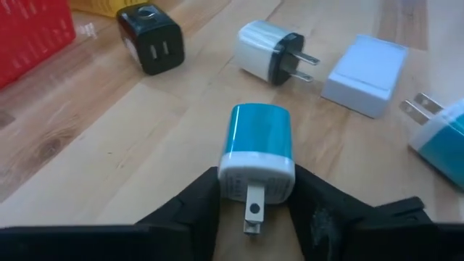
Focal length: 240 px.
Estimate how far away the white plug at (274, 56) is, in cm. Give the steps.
True size ≈ 3.6 cm
Edge pixels: (265, 81), (285, 30)
Apparent size = √((285 − 265)² + (81 − 30)²) = 55 px
Depth = focal length × true size ÷ apparent size = 240 × 3.6 ÷ 55 = 15.7 cm
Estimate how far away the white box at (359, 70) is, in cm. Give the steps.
True size ≈ 3.8 cm
Edge pixels: (337, 61), (395, 85)
Apparent size = √((395 − 337)² + (85 − 61)²) = 63 px
Depth = focal length × true size ÷ apparent size = 240 × 3.8 ÷ 63 = 14.5 cm
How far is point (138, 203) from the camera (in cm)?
11.2
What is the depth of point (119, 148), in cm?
13.1
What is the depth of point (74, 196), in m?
0.113
